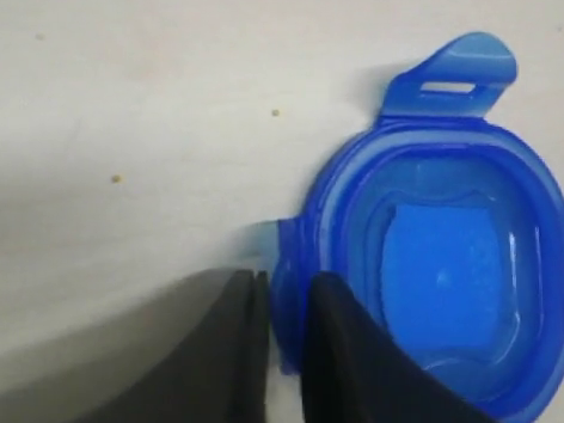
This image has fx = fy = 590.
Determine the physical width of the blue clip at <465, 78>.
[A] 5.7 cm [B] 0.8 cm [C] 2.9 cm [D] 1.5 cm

[C]

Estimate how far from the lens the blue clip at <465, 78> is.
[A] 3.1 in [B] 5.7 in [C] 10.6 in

[B]

